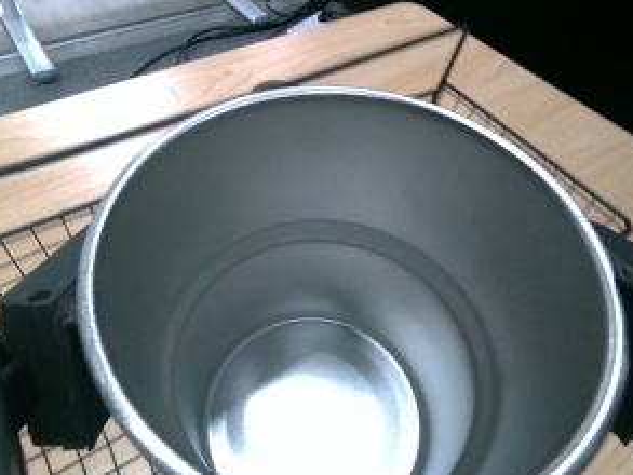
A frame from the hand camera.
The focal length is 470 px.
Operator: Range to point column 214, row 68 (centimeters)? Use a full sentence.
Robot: In camera coordinates, point column 214, row 68 has a depth of 42.7 cm.
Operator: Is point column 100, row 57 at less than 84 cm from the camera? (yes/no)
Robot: No.
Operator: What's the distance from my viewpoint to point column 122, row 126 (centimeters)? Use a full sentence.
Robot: Point column 122, row 126 lies at roughly 36.4 cm from the camera.
